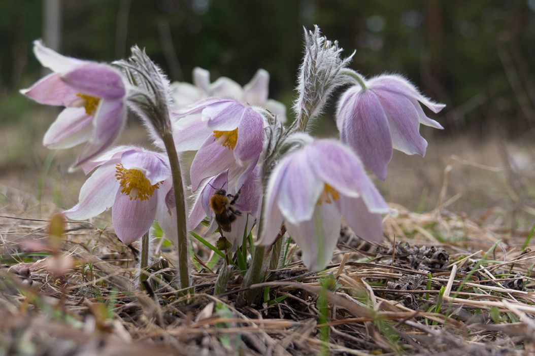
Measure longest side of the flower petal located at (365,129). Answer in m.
0.036m
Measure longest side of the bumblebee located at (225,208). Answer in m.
0.015m
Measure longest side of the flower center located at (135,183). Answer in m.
0.016m
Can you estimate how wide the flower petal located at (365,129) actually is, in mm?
19mm
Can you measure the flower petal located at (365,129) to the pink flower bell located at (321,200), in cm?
3.9cm
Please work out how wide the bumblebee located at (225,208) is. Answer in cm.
1.0cm
